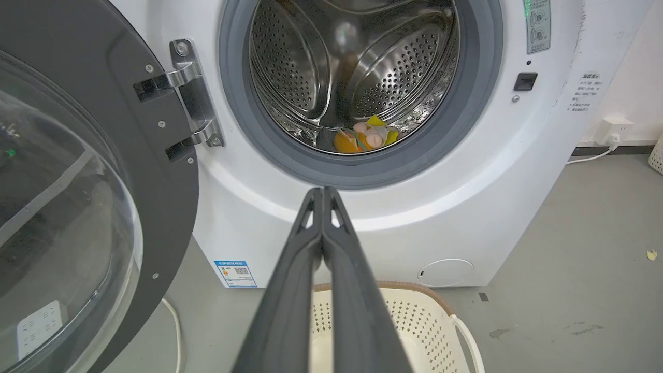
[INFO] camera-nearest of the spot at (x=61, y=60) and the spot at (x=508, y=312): the spot at (x=61, y=60)
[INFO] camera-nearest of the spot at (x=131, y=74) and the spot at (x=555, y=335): the spot at (x=131, y=74)
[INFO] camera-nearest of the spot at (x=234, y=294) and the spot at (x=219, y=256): the spot at (x=219, y=256)
